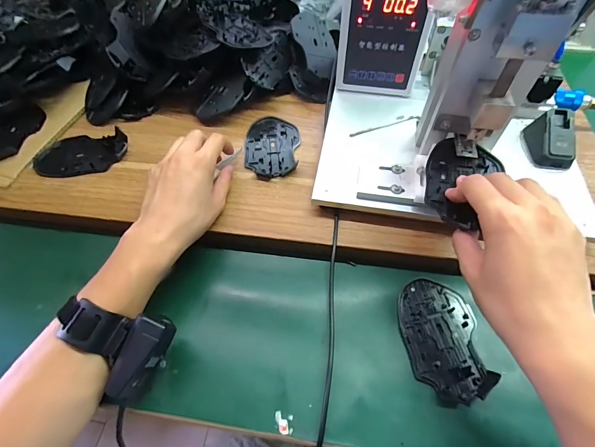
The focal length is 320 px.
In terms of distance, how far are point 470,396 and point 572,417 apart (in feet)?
0.326

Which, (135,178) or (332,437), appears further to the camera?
(135,178)

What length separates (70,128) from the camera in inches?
18.43

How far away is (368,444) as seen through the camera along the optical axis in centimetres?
28.0

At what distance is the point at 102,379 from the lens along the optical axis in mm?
288

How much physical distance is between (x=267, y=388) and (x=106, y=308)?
0.163 metres

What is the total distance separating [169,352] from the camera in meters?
0.327

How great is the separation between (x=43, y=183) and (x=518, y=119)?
0.618 meters

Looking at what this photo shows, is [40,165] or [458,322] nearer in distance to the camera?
[458,322]

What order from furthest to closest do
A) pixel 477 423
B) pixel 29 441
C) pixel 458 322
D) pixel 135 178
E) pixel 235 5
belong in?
pixel 235 5
pixel 135 178
pixel 458 322
pixel 477 423
pixel 29 441

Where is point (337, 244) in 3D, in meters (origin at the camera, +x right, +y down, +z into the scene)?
(0.044, 0.023, 0.358)

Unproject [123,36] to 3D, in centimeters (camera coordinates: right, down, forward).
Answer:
(-24.1, -25.9, 44.8)

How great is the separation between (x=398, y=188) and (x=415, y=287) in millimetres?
109

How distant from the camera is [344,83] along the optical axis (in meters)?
0.471

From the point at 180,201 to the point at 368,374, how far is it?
0.820ft

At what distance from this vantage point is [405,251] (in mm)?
354

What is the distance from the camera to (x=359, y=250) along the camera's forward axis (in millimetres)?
360

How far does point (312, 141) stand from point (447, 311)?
0.268 meters

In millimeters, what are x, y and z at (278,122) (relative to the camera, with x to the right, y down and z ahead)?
(-28, -147, 471)

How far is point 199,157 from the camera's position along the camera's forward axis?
1.109 ft

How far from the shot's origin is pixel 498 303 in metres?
0.226

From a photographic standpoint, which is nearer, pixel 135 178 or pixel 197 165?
pixel 197 165

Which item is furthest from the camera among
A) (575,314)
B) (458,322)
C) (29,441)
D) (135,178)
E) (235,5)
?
(235,5)
